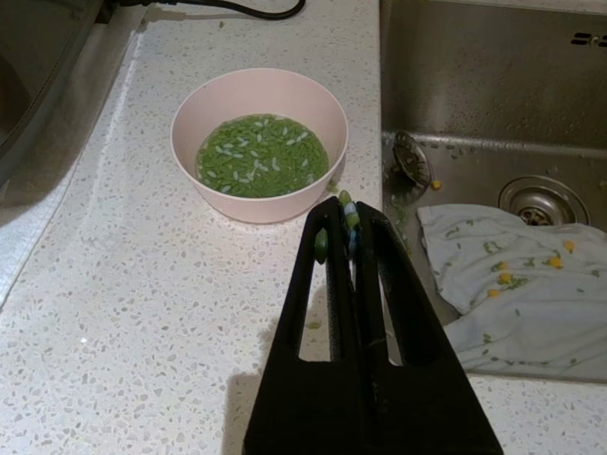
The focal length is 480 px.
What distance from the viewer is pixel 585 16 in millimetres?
524

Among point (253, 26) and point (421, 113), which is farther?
point (421, 113)

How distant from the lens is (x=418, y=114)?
2.112 ft

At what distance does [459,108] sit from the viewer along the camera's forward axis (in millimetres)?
628

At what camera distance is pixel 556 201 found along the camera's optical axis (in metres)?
0.63

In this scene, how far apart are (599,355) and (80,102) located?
0.57 m

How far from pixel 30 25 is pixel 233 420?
26.1 centimetres

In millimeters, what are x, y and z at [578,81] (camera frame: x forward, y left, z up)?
(586, -330, 175)

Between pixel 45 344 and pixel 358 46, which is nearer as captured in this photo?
pixel 45 344

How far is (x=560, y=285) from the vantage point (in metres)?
0.55

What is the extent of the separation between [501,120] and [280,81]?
385 millimetres

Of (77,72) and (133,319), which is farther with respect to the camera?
(77,72)

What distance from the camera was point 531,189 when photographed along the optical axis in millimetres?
637

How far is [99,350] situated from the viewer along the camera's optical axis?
0.29 metres

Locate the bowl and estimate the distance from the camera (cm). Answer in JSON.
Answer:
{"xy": [263, 87], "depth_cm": 37.6}

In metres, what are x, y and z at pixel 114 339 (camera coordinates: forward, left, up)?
(0.299, 0.117, -0.069)

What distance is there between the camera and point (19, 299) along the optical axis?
311 millimetres

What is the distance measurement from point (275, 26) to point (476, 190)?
0.33 m
